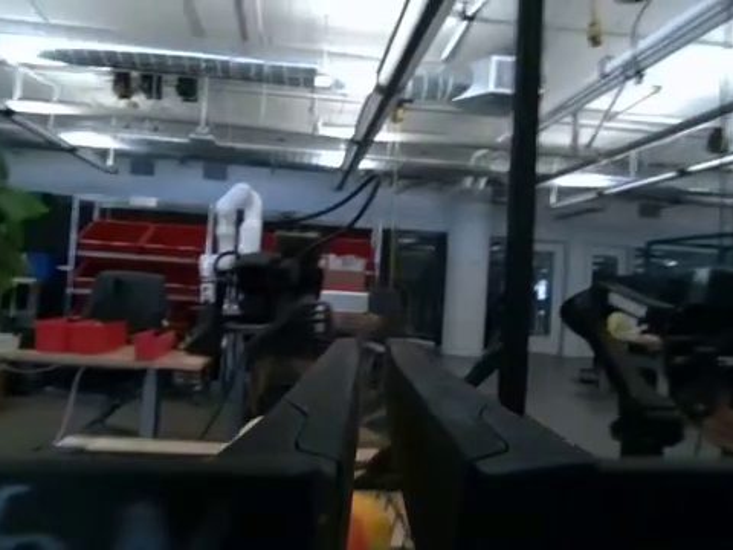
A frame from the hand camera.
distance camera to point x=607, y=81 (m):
3.42
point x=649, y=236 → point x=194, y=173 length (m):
4.62
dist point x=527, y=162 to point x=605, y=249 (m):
4.78
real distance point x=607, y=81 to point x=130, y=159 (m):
4.24
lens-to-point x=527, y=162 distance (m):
0.80
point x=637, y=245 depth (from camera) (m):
5.11
